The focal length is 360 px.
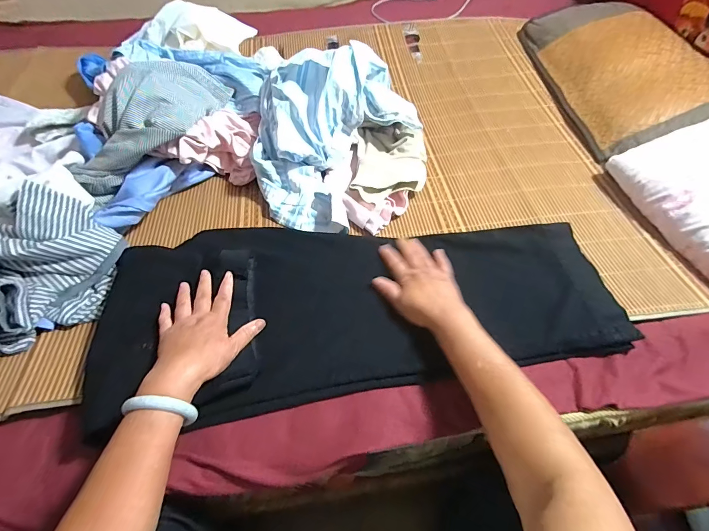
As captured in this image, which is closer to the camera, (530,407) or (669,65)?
(530,407)

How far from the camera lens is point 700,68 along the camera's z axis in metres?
0.77

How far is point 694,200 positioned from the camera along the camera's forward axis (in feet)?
1.92

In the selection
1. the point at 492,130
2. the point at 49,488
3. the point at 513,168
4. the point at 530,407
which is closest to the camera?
the point at 530,407

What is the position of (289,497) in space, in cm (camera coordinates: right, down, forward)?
(-9.8, 35.1, 54.9)

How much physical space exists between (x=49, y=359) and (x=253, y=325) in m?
0.28

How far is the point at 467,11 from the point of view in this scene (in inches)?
46.89

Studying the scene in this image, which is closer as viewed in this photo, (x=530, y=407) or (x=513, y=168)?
(x=530, y=407)

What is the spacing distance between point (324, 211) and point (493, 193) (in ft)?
1.09

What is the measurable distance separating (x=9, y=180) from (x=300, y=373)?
62.8cm

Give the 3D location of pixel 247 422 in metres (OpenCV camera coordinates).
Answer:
(-0.132, 0.192, 0.446)

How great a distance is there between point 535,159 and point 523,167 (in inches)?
1.67

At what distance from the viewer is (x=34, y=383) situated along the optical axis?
0.48 meters

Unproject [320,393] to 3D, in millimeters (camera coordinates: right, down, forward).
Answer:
(-43, 165, 470)

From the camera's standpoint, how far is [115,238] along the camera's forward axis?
22.69 inches

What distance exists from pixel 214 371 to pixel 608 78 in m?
0.99

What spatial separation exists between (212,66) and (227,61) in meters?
0.04

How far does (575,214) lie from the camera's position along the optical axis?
668mm

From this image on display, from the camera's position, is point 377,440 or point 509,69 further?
point 509,69

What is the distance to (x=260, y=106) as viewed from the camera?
2.295 ft

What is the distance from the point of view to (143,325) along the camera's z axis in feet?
1.60

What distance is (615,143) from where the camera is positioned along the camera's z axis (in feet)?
2.44

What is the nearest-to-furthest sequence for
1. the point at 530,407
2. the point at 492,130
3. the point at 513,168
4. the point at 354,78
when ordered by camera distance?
the point at 530,407 < the point at 354,78 < the point at 513,168 < the point at 492,130
